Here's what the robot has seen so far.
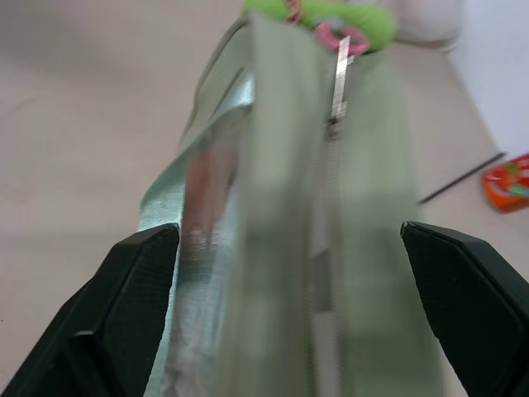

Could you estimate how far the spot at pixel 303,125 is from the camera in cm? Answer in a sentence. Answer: The spot at pixel 303,125 sits about 11.1 centimeters away.
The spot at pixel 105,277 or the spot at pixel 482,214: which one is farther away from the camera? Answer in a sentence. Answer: The spot at pixel 482,214 is further.
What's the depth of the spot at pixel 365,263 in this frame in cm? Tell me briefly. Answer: Roughly 10.5 centimeters.
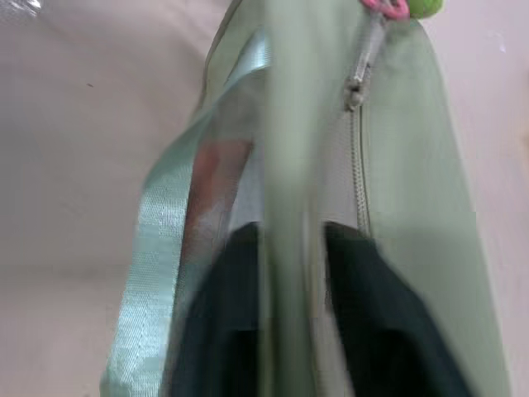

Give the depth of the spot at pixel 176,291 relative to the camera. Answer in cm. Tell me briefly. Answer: Roughly 10.1 centimeters from the viewpoint.
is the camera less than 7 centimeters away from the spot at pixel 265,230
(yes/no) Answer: no
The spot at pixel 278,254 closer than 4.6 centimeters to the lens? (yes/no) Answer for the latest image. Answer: no
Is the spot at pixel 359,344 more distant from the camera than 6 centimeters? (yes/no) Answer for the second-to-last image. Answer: yes
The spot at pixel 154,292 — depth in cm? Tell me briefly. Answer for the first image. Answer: Roughly 8.1 centimeters from the viewpoint.
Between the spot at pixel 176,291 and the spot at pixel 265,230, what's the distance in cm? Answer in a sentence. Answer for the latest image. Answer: I get 3.6 centimeters.
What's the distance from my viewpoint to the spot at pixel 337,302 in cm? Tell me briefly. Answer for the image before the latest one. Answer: About 10.1 centimeters.
